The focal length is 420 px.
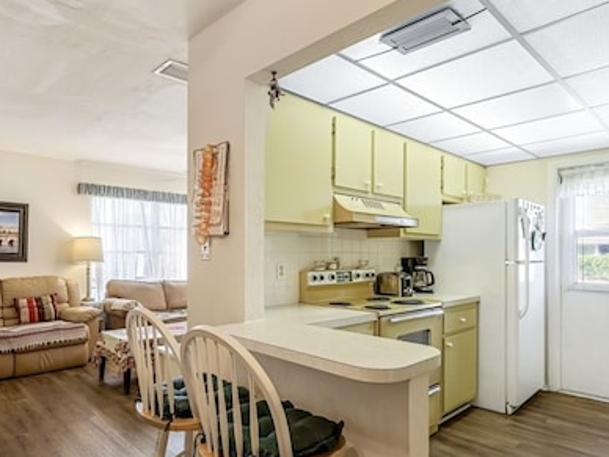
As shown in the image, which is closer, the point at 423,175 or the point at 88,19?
the point at 88,19

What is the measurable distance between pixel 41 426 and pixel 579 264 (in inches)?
186

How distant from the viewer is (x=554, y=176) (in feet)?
13.4

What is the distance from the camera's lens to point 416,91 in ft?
8.55

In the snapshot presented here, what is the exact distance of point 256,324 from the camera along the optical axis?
1.88m

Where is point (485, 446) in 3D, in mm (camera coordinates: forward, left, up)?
(2659, -1176, -1425)

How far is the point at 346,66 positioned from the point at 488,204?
6.38 feet

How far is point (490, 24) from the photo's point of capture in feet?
6.22

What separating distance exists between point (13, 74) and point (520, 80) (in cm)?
320

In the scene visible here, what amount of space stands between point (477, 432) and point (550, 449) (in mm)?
433

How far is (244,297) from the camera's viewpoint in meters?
1.94

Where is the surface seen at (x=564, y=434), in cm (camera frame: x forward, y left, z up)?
(291, -183, -146)

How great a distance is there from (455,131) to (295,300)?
182cm

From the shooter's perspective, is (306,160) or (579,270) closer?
(306,160)

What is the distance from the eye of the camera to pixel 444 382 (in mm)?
2983

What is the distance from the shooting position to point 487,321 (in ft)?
11.3

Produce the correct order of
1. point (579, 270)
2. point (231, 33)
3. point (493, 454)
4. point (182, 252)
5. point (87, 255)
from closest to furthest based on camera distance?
point (231, 33) → point (493, 454) → point (579, 270) → point (87, 255) → point (182, 252)

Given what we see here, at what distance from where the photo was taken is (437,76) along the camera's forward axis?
2.39 metres

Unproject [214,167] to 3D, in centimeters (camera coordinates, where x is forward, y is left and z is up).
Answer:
(210, 46, 30)

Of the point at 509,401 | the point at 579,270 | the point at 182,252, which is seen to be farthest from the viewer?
the point at 182,252

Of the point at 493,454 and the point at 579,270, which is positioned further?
the point at 579,270

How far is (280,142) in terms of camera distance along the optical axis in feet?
8.15

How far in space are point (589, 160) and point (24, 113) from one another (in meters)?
5.05
